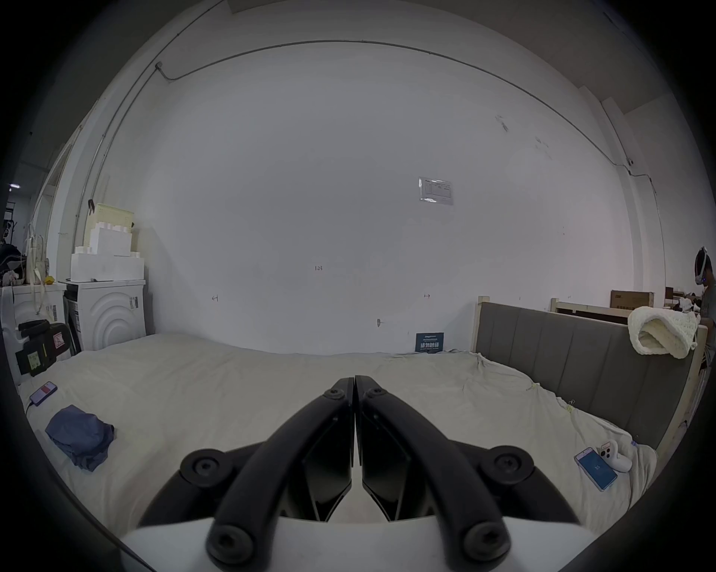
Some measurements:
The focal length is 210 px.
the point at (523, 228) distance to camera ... 47.5 inches
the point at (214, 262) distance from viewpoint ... 43.2 inches
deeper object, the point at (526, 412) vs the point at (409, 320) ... The point at (409, 320)
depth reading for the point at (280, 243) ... 44.0 inches
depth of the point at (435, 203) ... 45.8 inches
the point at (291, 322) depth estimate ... 44.5 inches
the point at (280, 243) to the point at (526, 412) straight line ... 52.3 inches
